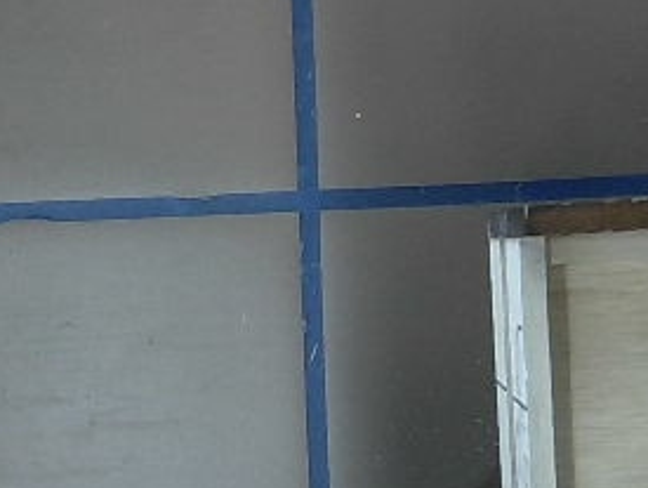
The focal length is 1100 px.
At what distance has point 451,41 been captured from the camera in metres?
0.51

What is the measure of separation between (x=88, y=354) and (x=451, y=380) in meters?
0.17

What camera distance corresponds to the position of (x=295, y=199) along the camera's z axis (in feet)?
1.70

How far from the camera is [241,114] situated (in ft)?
1.69

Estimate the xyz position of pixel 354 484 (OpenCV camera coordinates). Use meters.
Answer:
(0.015, 0.117, 0.532)

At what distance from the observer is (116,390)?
0.53 metres

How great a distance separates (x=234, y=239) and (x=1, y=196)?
11.1cm

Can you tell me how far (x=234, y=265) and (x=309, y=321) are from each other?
0.04 meters

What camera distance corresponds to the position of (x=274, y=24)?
51.1 centimetres

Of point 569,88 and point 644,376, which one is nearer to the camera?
point 644,376

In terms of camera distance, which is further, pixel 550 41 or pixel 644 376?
pixel 550 41

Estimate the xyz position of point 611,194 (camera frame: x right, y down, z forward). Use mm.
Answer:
(134, -23, 520)

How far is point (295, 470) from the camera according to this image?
53.1cm

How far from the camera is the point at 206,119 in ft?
1.69

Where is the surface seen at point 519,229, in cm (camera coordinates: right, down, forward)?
(6.0, -0.4, 33.8)

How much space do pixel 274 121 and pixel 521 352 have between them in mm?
199

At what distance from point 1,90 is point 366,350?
20.9cm

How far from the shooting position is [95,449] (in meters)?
0.53

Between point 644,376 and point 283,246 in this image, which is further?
point 283,246

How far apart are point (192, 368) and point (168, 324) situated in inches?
0.96

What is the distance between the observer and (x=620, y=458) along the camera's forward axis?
1.324ft
